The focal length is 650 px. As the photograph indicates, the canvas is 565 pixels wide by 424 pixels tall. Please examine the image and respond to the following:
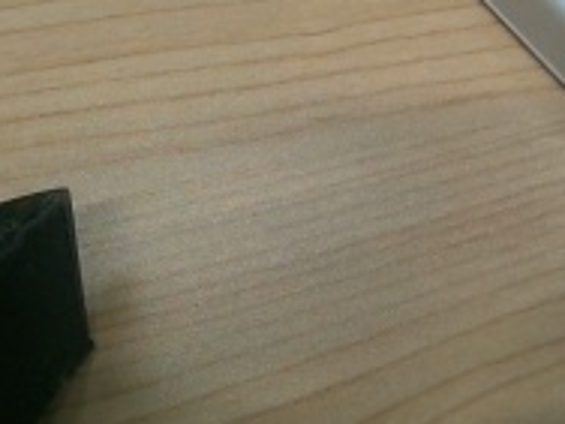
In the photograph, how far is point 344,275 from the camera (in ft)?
0.338

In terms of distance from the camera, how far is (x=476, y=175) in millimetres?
108

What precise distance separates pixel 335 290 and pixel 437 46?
1.98 inches

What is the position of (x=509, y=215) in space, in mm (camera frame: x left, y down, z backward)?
(-37, 0, -105)

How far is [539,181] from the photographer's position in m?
0.107

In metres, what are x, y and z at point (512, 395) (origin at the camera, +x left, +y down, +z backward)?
(-0.034, 0.027, -0.094)

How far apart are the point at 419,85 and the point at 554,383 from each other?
5.5cm

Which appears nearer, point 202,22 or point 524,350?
point 524,350

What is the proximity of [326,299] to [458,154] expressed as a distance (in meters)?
0.034

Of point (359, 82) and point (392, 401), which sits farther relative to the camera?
point (359, 82)

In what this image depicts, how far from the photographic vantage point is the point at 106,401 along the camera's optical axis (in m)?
0.098

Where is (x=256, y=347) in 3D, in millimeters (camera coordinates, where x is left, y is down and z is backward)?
(4, 20, -100)

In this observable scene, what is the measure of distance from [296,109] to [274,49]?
1.4cm

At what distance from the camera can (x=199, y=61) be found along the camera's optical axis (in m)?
0.121

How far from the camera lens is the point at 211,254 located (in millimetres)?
106

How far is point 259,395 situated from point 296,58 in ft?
0.196

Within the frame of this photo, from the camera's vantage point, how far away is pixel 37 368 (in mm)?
77

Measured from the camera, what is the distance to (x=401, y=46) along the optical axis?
119mm

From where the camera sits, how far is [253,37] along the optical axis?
122 mm

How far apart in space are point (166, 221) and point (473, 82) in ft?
0.194

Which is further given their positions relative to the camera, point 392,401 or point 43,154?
point 43,154
